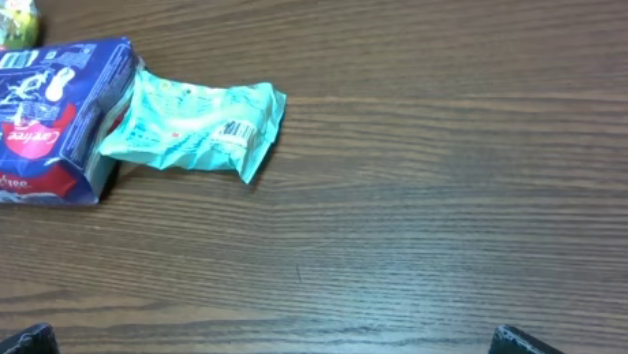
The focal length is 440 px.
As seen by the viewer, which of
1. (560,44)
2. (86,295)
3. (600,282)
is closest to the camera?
(600,282)

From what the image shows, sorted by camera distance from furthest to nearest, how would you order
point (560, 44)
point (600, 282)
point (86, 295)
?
point (560, 44), point (86, 295), point (600, 282)

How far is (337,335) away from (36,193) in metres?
0.23

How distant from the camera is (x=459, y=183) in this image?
284 mm

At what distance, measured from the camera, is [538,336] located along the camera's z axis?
234 millimetres

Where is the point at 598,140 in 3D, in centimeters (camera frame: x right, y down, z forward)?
(17.2, -2.2, 28.7)

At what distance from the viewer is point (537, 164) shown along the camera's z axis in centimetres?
28.4

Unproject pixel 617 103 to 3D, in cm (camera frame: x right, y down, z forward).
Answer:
(19.1, -4.6, 29.9)

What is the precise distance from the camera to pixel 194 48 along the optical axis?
0.39 meters

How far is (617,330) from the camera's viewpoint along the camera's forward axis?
0.23 metres

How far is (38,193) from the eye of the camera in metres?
0.29

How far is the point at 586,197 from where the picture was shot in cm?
26.9

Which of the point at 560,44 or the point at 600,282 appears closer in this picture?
the point at 600,282

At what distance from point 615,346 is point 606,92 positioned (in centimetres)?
16.3

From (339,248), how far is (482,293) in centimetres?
8.2

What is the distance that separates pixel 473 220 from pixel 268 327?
0.14 m

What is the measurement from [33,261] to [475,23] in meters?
0.37

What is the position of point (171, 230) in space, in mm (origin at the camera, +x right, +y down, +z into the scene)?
(-98, 36, 294)

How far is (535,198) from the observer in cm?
27.3

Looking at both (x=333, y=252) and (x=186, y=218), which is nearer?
(x=333, y=252)

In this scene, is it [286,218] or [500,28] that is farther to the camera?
[500,28]

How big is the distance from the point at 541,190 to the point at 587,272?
0.170ft

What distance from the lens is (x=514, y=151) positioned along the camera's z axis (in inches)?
11.45
